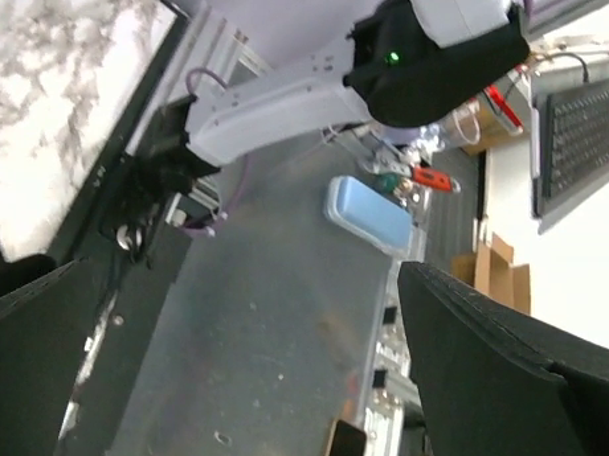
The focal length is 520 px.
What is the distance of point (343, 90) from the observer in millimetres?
416

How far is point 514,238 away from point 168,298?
238.8cm

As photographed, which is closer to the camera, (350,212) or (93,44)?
(93,44)

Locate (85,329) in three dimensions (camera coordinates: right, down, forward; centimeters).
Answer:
(-5.8, 2.7, 13.3)

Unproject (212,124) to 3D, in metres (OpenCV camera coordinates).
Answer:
(-0.089, -0.100, 0.495)

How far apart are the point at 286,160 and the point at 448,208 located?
2040 mm

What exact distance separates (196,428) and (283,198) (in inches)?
13.86

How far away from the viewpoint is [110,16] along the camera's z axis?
0.659 meters

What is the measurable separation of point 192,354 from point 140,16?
18.16 inches

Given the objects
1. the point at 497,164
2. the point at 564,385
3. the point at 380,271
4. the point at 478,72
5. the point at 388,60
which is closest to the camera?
the point at 564,385

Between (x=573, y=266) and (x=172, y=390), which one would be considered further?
(x=573, y=266)

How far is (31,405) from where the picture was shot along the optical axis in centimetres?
10.4

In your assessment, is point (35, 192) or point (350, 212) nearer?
point (35, 192)

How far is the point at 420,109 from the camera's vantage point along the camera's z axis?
40.0cm

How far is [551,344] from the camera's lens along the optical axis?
8.9cm

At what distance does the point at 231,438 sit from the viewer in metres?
0.645

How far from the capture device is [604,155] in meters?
0.776

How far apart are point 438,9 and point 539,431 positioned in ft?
1.025

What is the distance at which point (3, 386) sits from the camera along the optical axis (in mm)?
93

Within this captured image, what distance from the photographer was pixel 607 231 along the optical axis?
2.309 m

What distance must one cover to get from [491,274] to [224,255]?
202.2 centimetres

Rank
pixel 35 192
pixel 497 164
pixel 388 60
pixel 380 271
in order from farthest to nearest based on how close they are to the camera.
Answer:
pixel 497 164 → pixel 380 271 → pixel 35 192 → pixel 388 60

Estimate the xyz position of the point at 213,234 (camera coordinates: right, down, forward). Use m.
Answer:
(-0.122, 0.009, 0.689)
